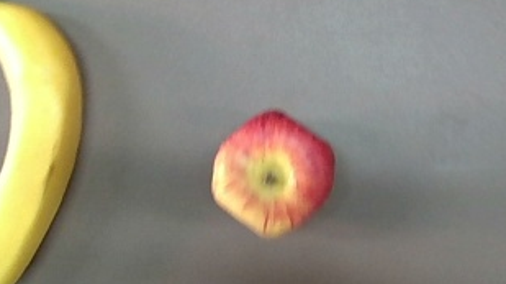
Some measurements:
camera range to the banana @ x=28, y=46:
0.377 metres
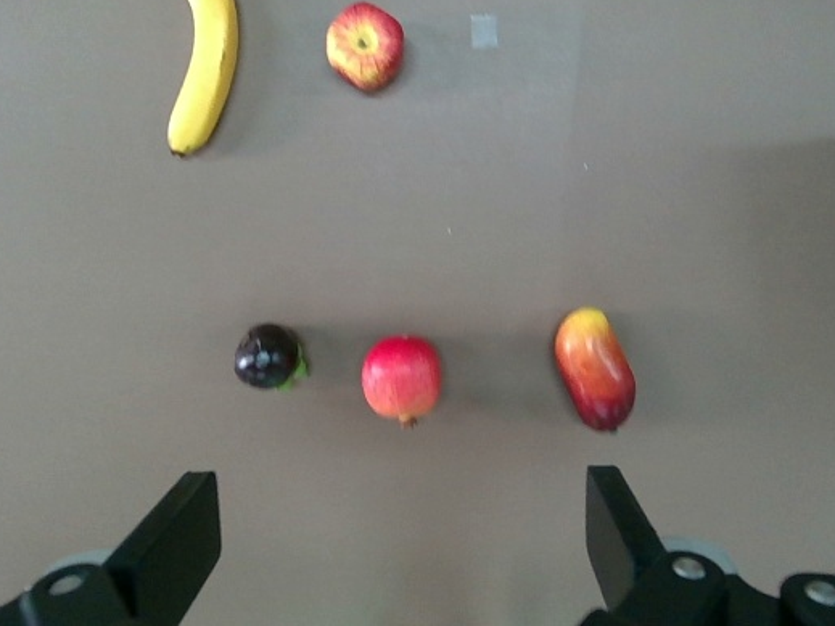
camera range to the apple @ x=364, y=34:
0.535 metres
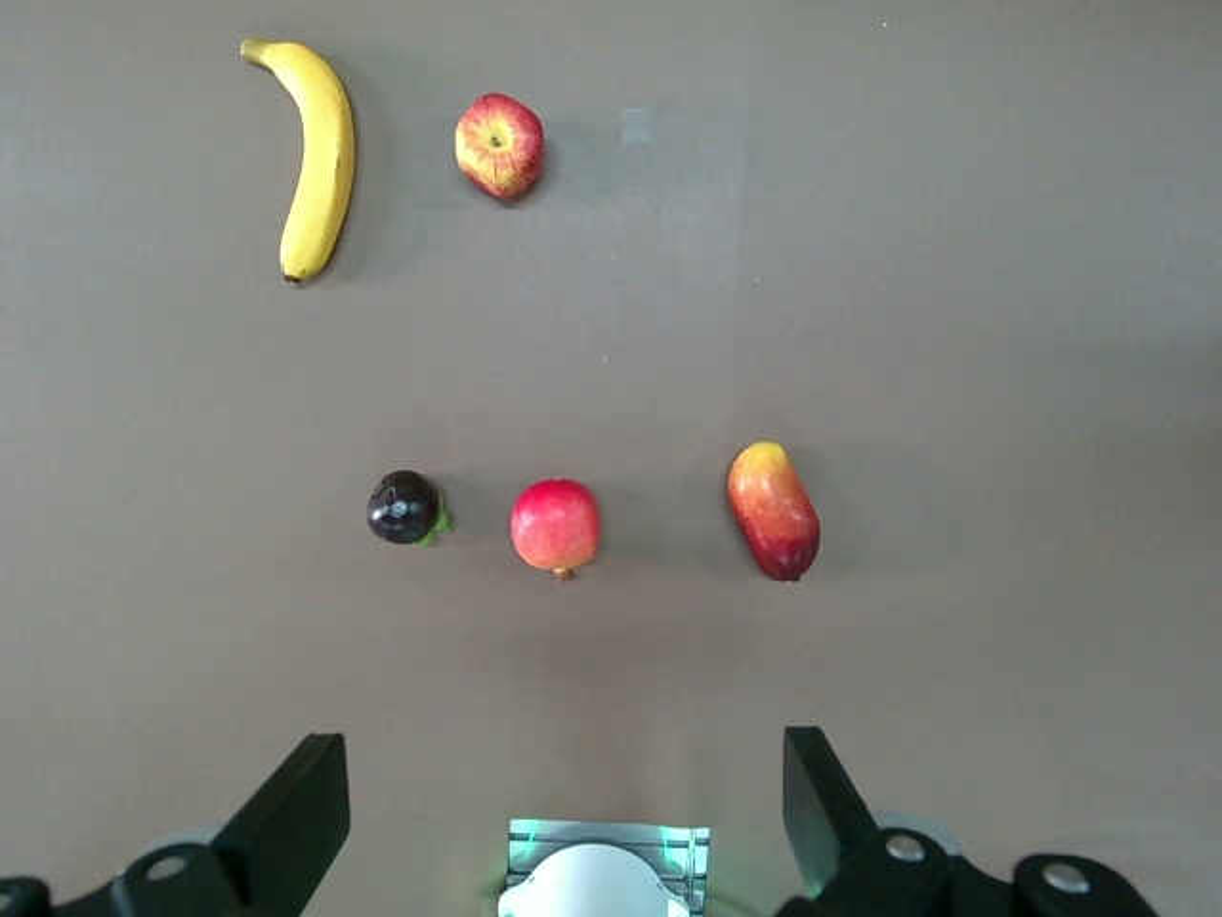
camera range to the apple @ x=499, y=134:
0.555 metres
